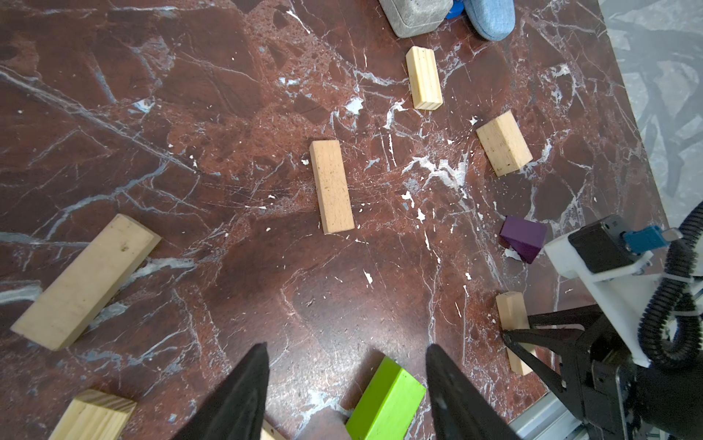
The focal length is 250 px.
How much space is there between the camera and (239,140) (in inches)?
8.07

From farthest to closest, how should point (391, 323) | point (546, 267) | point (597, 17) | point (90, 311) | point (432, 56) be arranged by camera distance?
point (597, 17) → point (546, 267) → point (432, 56) → point (391, 323) → point (90, 311)

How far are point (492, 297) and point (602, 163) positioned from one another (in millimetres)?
319

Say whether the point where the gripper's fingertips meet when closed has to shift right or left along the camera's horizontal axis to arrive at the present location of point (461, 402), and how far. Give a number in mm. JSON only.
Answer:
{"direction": "right", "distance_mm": 31}

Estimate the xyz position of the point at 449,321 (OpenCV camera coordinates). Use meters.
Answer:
(0.101, 0.097, 0.252)

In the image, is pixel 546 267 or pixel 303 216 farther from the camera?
pixel 546 267

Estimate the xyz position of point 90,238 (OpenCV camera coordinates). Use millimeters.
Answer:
(-174, 12, 165)

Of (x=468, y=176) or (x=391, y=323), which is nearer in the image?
(x=391, y=323)

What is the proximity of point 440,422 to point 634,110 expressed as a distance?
67.3cm

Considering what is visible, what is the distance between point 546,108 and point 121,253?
0.51m

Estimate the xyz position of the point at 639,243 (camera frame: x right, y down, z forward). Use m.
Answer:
(0.201, 0.016, 0.171)

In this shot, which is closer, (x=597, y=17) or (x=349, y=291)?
(x=349, y=291)

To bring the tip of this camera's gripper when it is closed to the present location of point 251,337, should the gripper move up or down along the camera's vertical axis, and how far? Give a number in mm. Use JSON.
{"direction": "down", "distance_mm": 33}

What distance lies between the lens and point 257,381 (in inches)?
3.30

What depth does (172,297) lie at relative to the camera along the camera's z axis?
0.574ft

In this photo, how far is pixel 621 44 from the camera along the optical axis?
1.559ft

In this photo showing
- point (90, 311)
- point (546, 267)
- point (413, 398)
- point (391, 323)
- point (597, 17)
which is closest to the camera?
point (90, 311)

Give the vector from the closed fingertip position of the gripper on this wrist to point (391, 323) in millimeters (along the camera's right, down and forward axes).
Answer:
(39, 40, 135)

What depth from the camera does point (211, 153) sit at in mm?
196

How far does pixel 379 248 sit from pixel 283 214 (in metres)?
0.09

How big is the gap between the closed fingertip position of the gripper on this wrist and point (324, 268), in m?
0.12

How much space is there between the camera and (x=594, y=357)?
0.19 meters

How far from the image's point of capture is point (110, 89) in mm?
179

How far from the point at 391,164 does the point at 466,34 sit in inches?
8.58

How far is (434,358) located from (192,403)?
17.8cm

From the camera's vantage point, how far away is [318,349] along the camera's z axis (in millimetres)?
204

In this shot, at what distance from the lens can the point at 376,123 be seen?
0.835 ft
